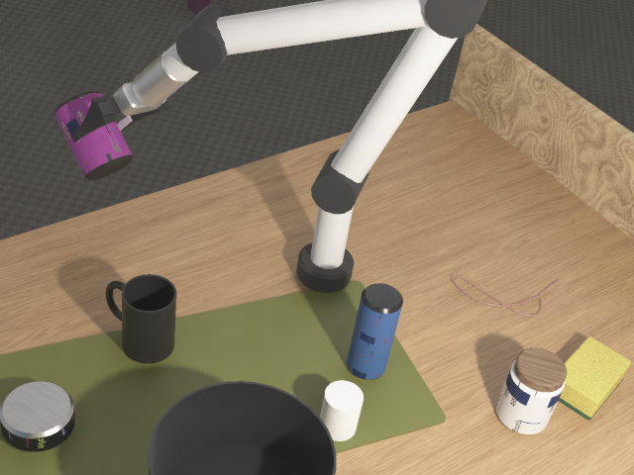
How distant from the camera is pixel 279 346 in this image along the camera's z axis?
1.304 meters

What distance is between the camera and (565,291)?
1467 millimetres

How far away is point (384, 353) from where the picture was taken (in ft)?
4.097

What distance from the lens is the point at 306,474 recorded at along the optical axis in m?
1.138

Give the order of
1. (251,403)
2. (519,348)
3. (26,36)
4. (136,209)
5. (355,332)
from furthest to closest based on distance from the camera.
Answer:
(26,36) > (136,209) > (519,348) > (355,332) > (251,403)

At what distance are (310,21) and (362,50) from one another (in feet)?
7.630

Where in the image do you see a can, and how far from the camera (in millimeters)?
(95, 145), 1361 millimeters

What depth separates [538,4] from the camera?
3878 mm

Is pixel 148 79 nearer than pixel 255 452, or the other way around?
pixel 255 452

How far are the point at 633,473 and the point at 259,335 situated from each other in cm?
51.5

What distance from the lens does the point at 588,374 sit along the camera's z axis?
1289mm

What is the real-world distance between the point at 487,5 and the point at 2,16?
182.8 cm

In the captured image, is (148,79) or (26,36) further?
(26,36)

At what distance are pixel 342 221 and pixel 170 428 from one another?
0.393m

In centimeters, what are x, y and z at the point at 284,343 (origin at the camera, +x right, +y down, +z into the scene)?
(-4.4, 14.4, 130.9)

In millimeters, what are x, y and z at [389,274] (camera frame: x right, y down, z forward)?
(109, 56, 1445)

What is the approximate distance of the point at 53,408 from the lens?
3.735ft

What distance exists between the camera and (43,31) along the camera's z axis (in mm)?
3249
